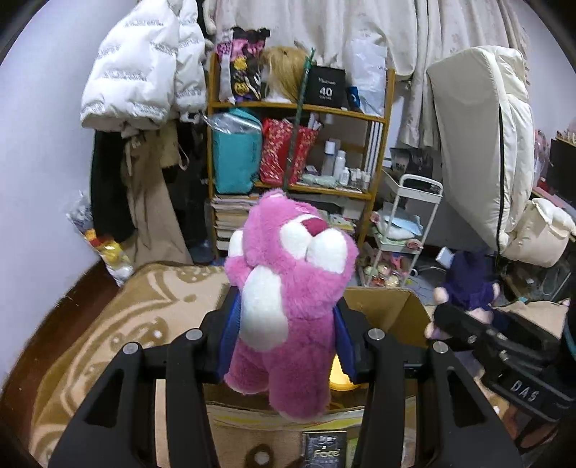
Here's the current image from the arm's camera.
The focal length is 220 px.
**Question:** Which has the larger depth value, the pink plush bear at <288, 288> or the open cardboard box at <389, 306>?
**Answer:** open cardboard box

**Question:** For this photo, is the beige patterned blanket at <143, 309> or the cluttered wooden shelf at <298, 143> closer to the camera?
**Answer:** beige patterned blanket

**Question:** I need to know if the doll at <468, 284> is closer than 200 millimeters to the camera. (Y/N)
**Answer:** Y

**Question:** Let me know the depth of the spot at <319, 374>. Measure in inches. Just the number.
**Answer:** 3.3

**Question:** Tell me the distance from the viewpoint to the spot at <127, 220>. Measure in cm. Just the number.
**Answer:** 75.4

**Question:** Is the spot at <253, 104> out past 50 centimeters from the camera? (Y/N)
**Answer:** Y

